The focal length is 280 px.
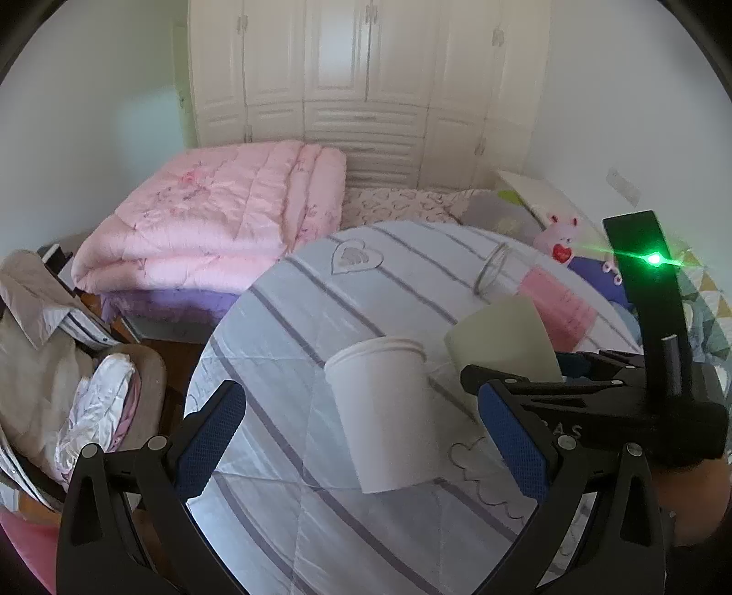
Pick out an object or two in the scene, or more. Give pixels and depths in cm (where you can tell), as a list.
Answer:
- folded pink quilt (214, 215): 70.4 cm
- white paper cup (384, 412): 15.6 cm
- green cup (502, 343): 16.6 cm
- round table (283, 311): 27.3 cm
- chair (69, 367)

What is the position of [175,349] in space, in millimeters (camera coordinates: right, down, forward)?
(-769, 203, 984)

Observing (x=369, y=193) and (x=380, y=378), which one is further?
(x=369, y=193)

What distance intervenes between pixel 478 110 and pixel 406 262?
1766 mm

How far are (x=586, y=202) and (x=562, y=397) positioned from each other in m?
1.598

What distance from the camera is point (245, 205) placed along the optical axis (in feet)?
2.539

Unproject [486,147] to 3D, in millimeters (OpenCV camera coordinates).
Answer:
(868, -1058, 1597)

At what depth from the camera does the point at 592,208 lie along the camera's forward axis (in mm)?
1043

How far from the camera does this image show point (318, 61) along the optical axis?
1230 mm

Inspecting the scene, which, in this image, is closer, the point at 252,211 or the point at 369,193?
the point at 252,211

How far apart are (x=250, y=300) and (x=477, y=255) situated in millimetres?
292

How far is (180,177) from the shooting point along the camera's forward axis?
93.3cm

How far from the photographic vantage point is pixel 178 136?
2.197 m

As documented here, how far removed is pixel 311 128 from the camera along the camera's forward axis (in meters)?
1.554

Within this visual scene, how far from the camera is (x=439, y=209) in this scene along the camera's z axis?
4.292 ft

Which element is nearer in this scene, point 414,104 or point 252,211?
point 252,211

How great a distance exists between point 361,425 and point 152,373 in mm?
586

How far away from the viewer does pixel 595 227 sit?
1.048 m
